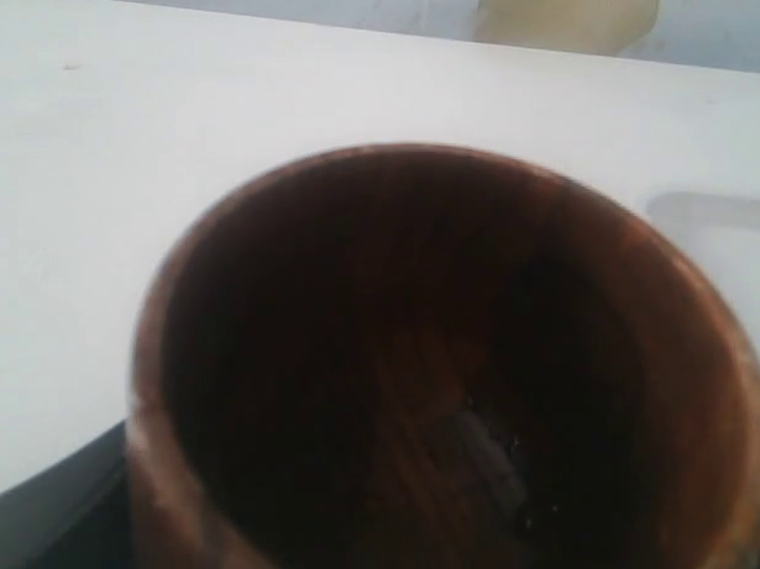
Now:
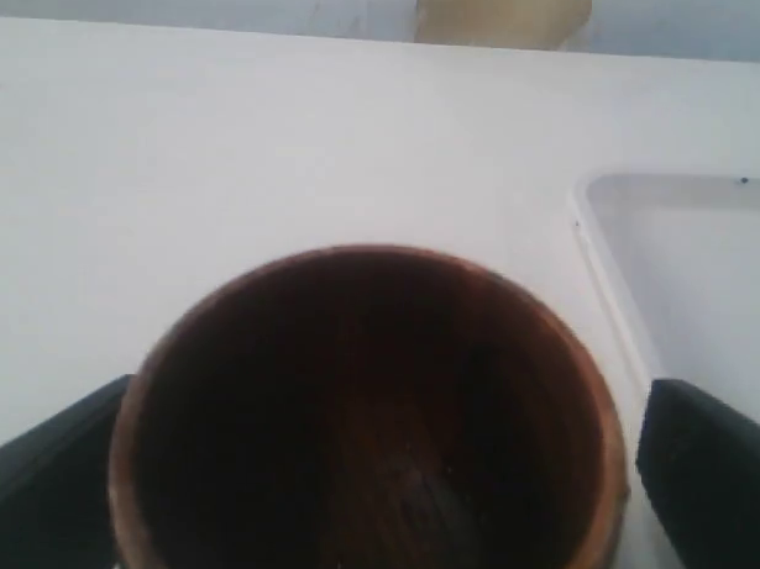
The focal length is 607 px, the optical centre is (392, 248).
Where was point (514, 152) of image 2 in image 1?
[569, 164]
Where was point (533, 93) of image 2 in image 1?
[591, 101]
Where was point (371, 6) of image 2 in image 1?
[432, 4]
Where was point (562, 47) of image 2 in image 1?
[623, 54]
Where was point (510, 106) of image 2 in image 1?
[567, 115]
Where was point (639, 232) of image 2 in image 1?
[693, 258]
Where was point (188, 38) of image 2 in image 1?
[251, 28]
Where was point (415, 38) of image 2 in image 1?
[474, 37]
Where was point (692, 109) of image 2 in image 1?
[754, 128]
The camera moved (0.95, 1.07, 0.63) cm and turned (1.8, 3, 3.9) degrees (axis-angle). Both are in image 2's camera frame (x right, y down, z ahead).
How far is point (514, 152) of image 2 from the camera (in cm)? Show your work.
In image 1: (569, 164)
Lens distortion: small
Corrected for the turn = (569, 164) rotated by (-1.8, -3, -3.9) degrees = (529, 174)
Disparity in y = 174 - 152 = 22 px
Pixels from centre = 174 - 248 = -74 px
Depth = (focal length * move down - pixels from centre * move ahead) / disparity = (607 * 1.07 - (-74) * 0.63) / 22 = (649.49 - (-46.62)) / 22 = 696.11 / 22 = 31.6 cm
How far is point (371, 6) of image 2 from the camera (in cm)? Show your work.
In image 1: (432, 4)
Lens distortion: small
Corrected for the turn = (432, 4) rotated by (-1.8, -3, -3.9) degrees = (384, 25)
Disparity in y = 25 - 6 = 19 px
Pixels from centre = 25 - 248 = -223 px
Depth = (focal length * move down - pixels from centre * move ahead) / disparity = (607 * 1.07 - (-223) * 0.63) / 19 = (649.49 - (-140.49)) / 19 = 789.98 / 19 = 41.6 cm
